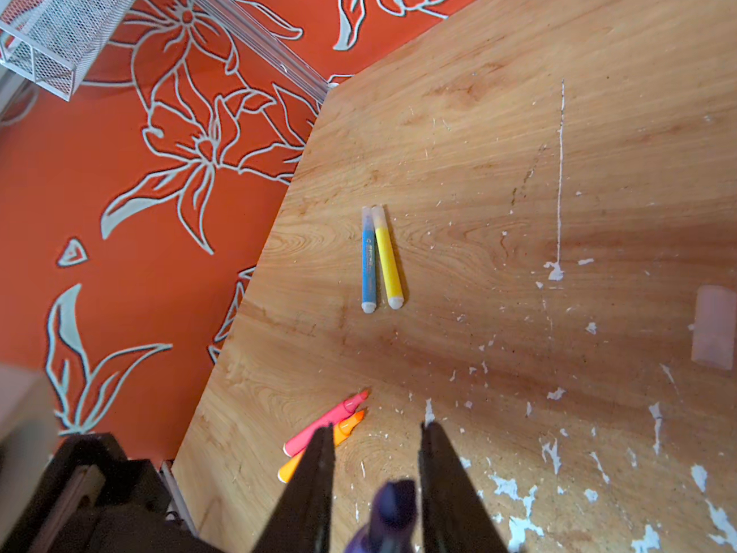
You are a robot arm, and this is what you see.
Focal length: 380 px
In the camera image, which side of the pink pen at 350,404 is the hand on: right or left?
Right
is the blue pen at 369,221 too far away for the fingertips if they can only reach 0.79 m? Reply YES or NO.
NO
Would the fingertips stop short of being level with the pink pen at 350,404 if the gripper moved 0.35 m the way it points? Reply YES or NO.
NO
